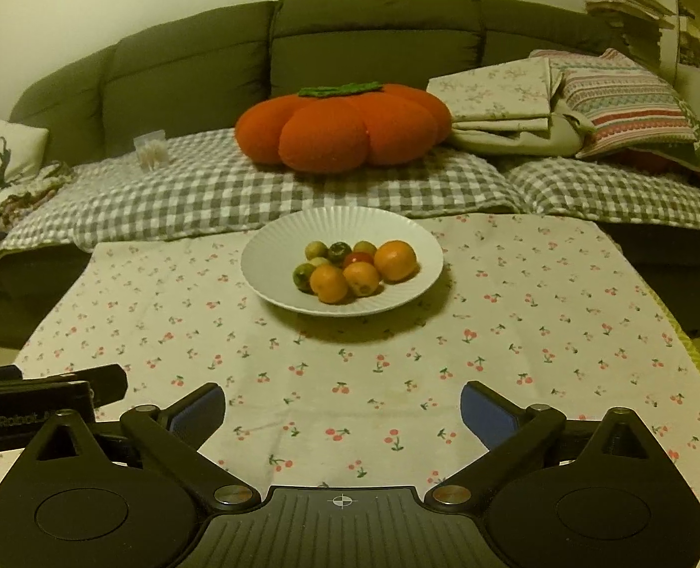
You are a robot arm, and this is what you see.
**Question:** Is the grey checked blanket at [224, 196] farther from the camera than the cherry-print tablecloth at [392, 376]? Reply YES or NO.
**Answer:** YES

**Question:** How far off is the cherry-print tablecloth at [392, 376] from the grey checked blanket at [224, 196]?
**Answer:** ~37.8 cm

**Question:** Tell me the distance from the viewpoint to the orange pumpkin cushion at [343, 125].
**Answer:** ~47.9 cm

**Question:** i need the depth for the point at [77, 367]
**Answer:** ~31.8 cm

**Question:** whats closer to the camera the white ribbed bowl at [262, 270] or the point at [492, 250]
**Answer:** The white ribbed bowl at [262, 270]

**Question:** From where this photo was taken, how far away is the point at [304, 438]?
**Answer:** ~25.4 cm

